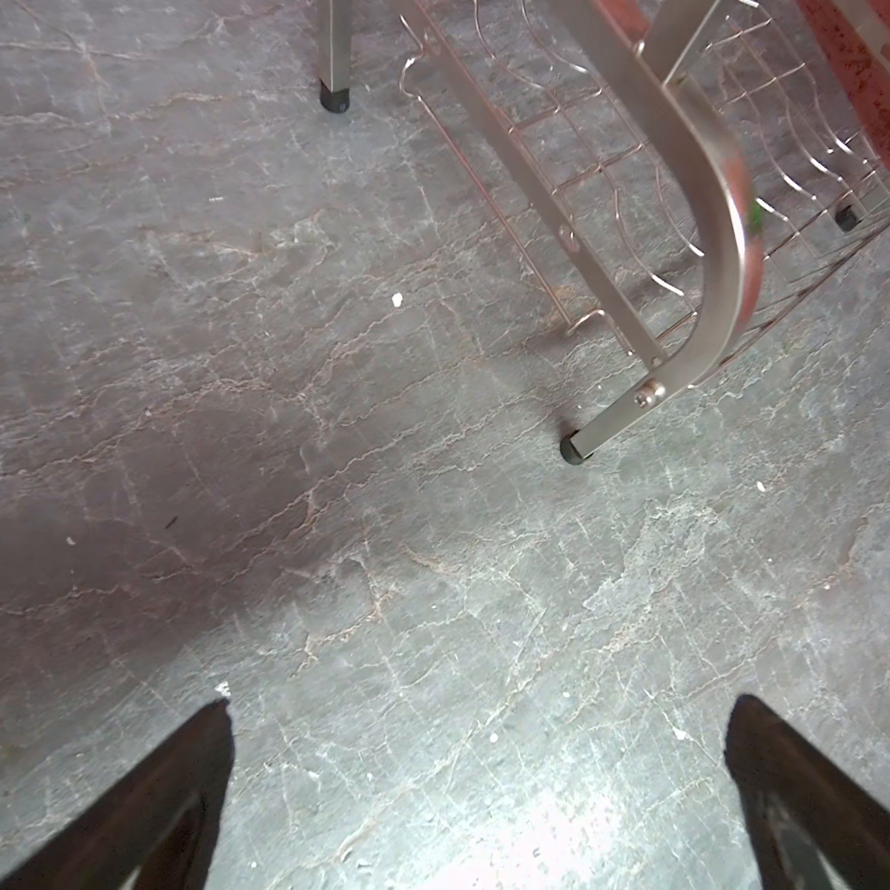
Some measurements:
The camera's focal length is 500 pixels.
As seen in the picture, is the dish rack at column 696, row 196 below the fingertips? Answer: No.
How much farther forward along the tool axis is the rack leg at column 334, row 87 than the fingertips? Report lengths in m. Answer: 0.264 m.
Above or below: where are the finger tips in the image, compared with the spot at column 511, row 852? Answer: Above.
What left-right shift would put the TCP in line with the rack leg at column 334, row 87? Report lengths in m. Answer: Left: 0.075 m.
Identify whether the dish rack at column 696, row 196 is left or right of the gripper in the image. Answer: Right.
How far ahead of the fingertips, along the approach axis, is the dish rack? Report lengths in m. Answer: 0.089 m.
